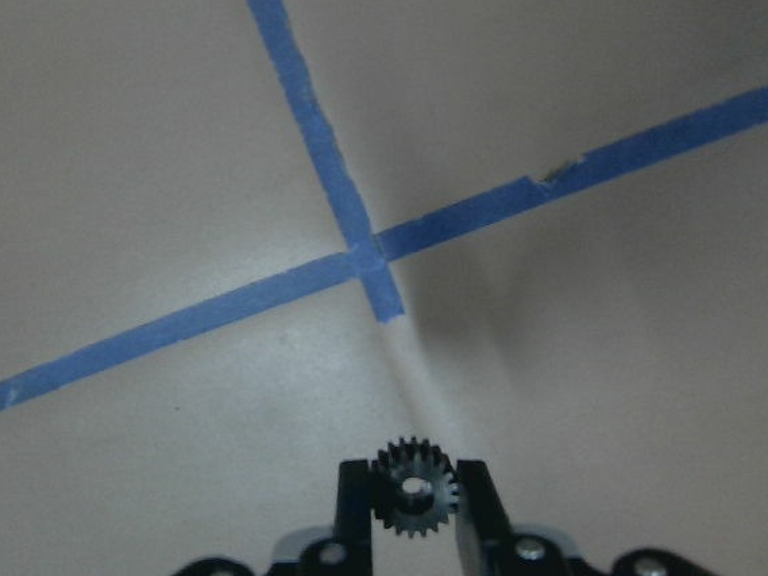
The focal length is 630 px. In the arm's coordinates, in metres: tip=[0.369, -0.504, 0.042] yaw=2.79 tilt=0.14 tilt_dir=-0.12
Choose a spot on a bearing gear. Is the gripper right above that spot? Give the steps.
Bearing gear: at (415, 479)
Going straight down, the gripper lands at: (411, 499)
Gap right in the picture ≈ 0.001 m
Gap up in the picture ≈ 0.007 m
Picture right, in the arm's axes = (cos(yaw), sin(yaw)) = (cos(2.79), sin(2.79)) = (-0.939, 0.344)
Picture up, in the arm's axes = (-sin(yaw), cos(yaw)) = (-0.344, -0.939)
Move = gap right · picture right + gap up · picture up = 0.001 · (-0.939, 0.344) + 0.007 · (-0.344, -0.939) = (-0.003, -0.006) m
New position = tip + move = (0.369, -0.504) + (-0.003, -0.006) = (0.366, -0.510) m
Distance to move = √((-0.003)² + (-0.006)²) = 0.007 m
Lined up (within 0.02 m)? 0.007 < 0.02, so yes
